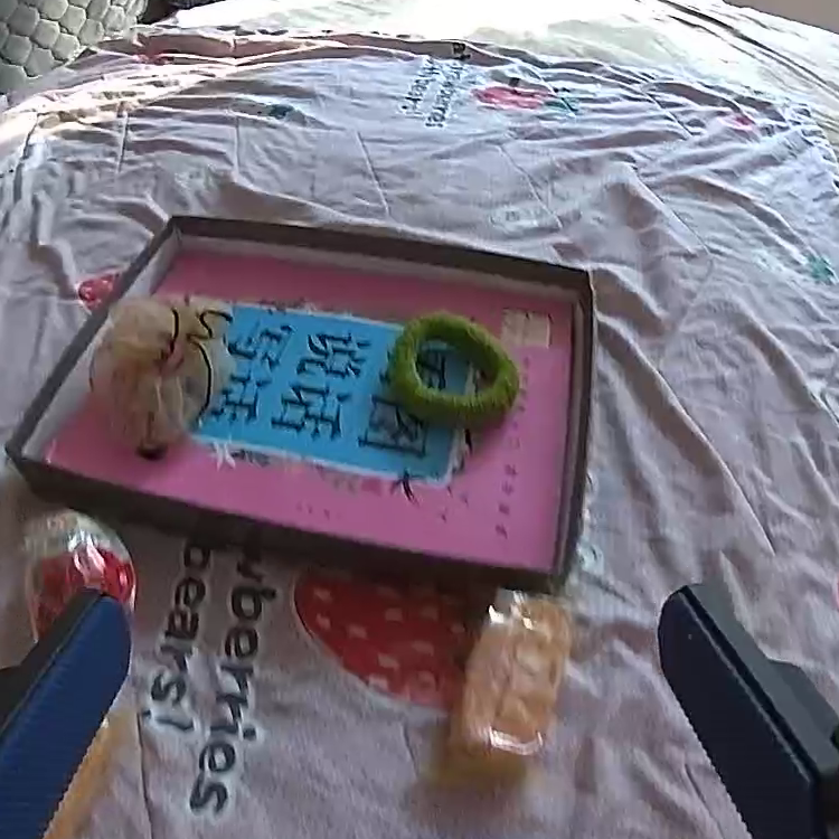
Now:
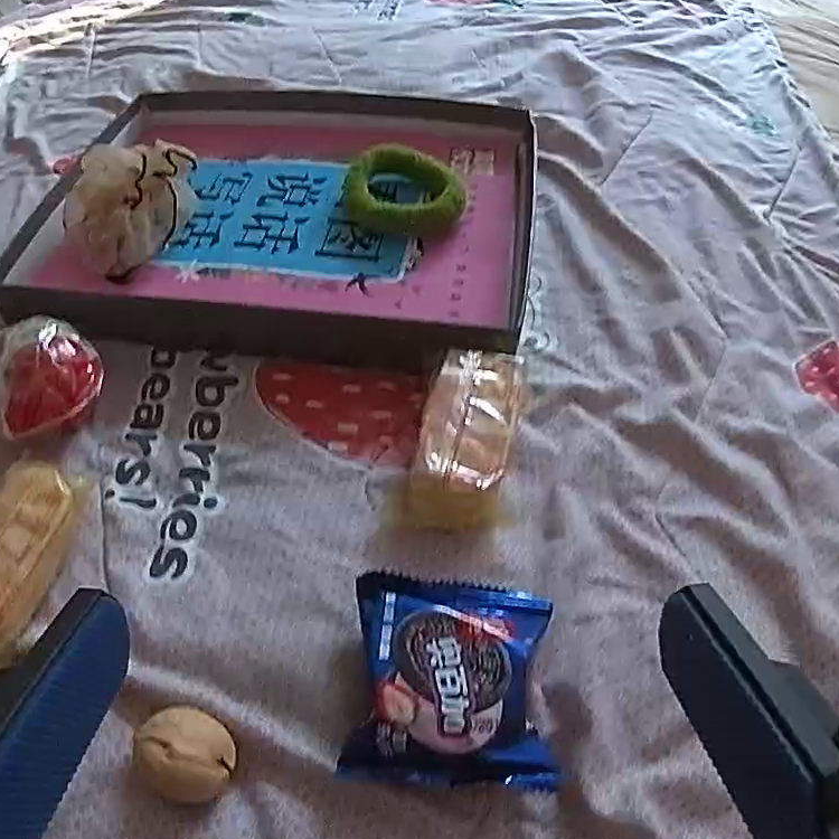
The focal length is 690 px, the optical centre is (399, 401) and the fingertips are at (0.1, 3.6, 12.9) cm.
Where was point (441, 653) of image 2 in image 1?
out of view
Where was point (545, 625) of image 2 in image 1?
out of view
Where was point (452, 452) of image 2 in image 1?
[495, 715]
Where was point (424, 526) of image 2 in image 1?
[461, 779]
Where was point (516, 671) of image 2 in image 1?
out of view
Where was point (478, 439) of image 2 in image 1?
[521, 700]
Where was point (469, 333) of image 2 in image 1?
[518, 574]
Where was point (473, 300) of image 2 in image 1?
[522, 516]
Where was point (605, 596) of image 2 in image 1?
out of view
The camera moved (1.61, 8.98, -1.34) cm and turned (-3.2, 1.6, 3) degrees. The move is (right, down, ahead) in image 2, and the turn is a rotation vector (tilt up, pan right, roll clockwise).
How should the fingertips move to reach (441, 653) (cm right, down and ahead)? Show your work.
Same point in image 1: out of view, so can't triangulate
Estimated depth ~ 21.8 cm
Right of the camera ~ 1.4 cm
Down from the camera ~ 8.4 cm
From the fingertips = (right, down, depth) - fingertips = (1.4, 8.4, 21.8) - (0.1, 3.6, 12.9) = (1.3, 4.8, 8.9) cm
Would the fingertips close on that exact spot? no
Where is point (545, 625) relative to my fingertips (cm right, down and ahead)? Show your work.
Same point in image 1: out of view, so can't triangulate
Estimated depth ~ 23.6 cm
Right of the camera ~ 5.3 cm
Down from the camera ~ 8.1 cm
From the fingertips = (right, down, depth) - fingertips = (5.3, 8.1, 23.6) - (0.1, 3.6, 12.9) = (5.2, 4.5, 10.7) cm
Would the fingertips close on that exact spot? no
